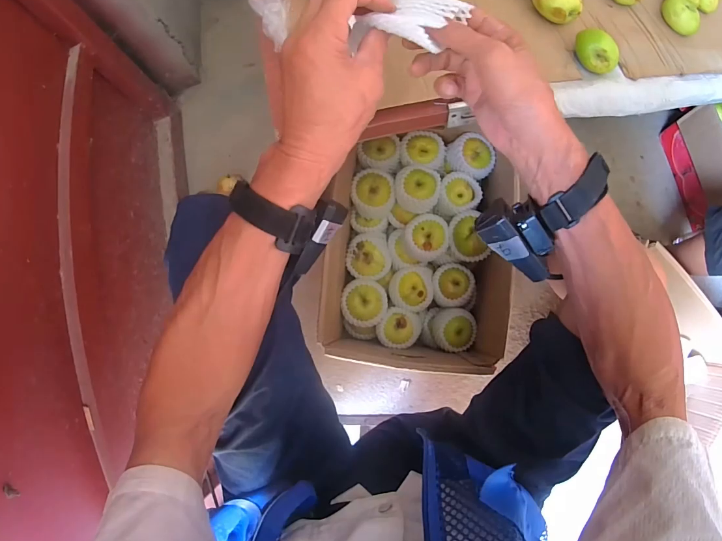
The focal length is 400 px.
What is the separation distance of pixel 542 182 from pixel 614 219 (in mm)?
65

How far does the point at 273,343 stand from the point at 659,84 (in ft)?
1.956

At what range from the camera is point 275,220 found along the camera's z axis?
274 millimetres

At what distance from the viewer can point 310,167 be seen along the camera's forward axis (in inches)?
10.66

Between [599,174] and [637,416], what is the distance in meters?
0.198

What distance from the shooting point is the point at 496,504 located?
27.8cm

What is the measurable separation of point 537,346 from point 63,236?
1.986 feet

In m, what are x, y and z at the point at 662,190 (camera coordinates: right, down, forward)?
(0.777, -0.203, 0.797)

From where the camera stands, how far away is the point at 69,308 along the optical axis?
1.379ft

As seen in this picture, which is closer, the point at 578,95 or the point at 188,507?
the point at 188,507

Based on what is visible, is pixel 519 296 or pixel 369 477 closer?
pixel 369 477

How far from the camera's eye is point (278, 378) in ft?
1.204

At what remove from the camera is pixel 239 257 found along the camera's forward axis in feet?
0.901

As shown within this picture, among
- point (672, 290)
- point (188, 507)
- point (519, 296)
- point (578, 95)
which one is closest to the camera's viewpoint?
point (188, 507)

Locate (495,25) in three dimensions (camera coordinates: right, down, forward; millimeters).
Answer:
(110, -195, 263)

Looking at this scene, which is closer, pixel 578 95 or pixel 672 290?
pixel 578 95

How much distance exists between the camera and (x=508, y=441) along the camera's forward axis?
0.389m

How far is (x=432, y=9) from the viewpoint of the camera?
25.3 cm

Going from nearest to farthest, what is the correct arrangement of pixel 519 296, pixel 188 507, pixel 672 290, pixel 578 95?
pixel 188 507
pixel 578 95
pixel 672 290
pixel 519 296

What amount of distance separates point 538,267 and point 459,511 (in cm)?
20.3

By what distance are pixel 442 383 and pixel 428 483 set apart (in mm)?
498

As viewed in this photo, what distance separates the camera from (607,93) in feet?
1.304

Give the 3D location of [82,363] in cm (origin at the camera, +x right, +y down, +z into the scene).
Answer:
(-35.5, 12.0, 41.1)
